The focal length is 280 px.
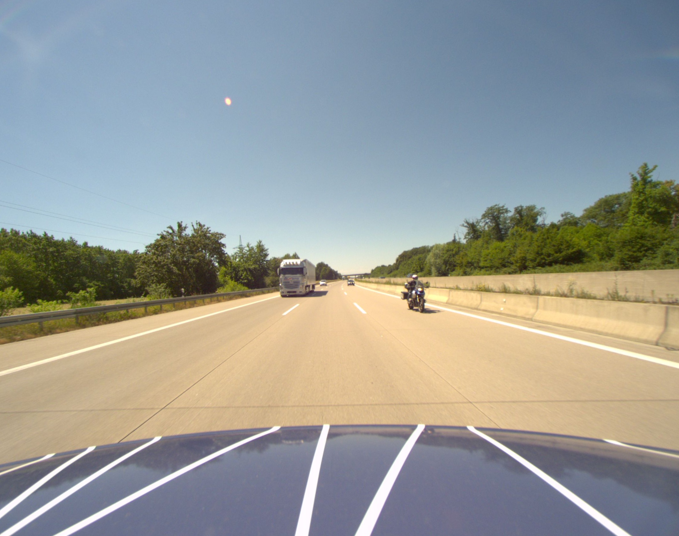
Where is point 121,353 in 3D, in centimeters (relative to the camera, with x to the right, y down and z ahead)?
(-541, 211, 655)

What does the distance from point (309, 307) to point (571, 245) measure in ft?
141

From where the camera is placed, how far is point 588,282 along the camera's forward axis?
10.4m

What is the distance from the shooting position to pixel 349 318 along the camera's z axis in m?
12.0

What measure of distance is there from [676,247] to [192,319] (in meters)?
40.5

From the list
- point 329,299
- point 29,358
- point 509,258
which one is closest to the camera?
point 29,358

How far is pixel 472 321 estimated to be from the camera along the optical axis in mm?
10607

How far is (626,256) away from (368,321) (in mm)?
34245

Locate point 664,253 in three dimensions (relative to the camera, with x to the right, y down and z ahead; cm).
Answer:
(2987, -124, 2767)

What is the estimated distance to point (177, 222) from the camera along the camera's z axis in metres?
27.3

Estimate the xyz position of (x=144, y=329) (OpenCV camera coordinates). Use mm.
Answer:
(-7449, 2331, 10131)

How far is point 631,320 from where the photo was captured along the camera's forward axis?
6690 millimetres

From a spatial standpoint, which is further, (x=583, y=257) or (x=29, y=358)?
(x=583, y=257)

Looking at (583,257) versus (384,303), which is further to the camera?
(583,257)

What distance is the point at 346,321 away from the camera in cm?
1094

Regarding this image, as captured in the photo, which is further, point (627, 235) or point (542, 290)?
point (627, 235)

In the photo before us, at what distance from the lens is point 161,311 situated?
15357 millimetres

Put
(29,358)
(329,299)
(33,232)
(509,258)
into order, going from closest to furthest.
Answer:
(29,358) < (329,299) < (509,258) < (33,232)

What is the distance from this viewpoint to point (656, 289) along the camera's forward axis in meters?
8.29

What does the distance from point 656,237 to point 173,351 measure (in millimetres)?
41821

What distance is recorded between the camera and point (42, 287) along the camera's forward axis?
64933 mm

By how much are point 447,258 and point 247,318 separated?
7251 centimetres

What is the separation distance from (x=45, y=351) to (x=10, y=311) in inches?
373
